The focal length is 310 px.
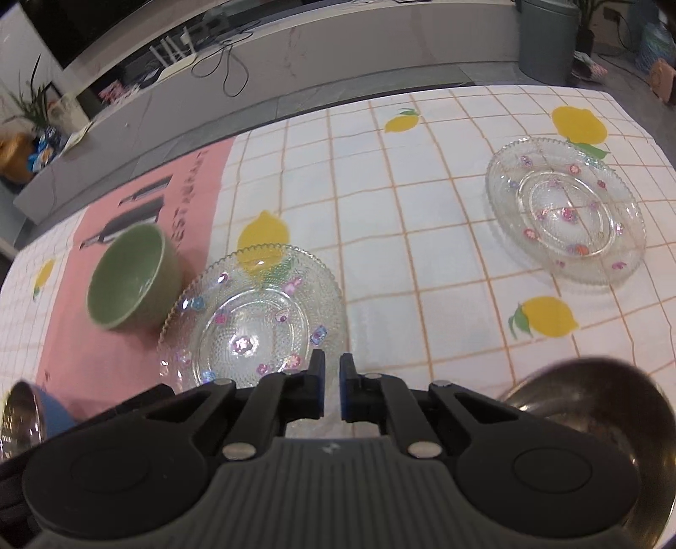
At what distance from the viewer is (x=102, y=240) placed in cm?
32.8

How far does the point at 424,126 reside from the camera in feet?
0.884

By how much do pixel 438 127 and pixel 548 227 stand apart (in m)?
0.143

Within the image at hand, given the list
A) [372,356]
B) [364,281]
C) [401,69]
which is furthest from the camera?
[401,69]

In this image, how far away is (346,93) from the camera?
1.032m

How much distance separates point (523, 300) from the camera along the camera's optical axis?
0.576 ft

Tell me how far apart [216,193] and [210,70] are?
1.086 metres

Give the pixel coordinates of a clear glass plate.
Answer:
[254, 321]

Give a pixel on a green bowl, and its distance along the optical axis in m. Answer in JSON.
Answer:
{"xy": [131, 283], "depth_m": 0.243}

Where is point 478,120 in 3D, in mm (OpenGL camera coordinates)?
(144, 164, -258)

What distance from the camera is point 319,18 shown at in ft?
2.833

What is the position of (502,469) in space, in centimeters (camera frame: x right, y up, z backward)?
(3.2, -3.4, -4.6)

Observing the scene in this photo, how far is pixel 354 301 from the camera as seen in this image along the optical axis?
206mm

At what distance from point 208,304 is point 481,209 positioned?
20.6 centimetres

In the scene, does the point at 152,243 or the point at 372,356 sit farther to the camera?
the point at 152,243

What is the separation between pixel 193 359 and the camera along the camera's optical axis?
192 millimetres

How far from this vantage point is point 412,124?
27.4 cm

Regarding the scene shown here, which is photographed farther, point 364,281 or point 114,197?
point 114,197

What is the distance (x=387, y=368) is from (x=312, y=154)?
209 mm
